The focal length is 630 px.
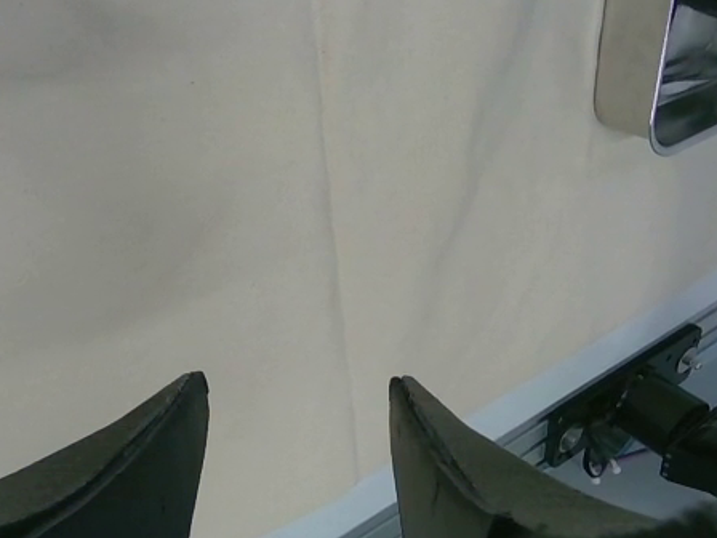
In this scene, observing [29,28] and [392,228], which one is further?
[392,228]

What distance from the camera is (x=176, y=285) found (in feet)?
0.920

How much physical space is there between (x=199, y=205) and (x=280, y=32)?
0.079 m

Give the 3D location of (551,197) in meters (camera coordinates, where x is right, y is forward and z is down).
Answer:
(0.121, 0.408, -0.044)

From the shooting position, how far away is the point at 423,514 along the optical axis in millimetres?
101

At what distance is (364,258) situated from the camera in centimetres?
33.8

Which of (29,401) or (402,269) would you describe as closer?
(29,401)

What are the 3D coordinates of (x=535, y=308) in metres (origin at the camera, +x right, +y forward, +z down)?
(0.125, 0.452, 0.028)

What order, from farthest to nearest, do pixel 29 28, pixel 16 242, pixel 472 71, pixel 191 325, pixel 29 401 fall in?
pixel 472 71 → pixel 191 325 → pixel 29 401 → pixel 16 242 → pixel 29 28

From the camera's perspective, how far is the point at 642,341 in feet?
1.889

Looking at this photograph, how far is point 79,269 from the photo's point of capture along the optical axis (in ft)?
0.825

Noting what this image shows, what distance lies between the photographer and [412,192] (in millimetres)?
338

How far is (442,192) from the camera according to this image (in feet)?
1.151

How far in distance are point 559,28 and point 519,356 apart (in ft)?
0.740

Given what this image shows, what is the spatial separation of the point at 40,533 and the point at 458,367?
0.386 meters

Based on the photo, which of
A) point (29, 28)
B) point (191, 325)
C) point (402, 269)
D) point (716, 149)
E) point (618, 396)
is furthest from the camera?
point (618, 396)

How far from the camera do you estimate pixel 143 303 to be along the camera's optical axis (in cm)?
27.4

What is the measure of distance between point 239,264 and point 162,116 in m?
0.078

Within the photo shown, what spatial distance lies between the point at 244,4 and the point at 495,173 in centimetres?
17.9

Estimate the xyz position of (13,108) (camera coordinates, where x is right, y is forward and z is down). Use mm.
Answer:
(-121, 216, -56)

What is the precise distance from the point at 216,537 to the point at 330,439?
0.296 ft

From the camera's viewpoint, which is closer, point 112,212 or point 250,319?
point 112,212

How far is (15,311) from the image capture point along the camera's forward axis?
24.3cm
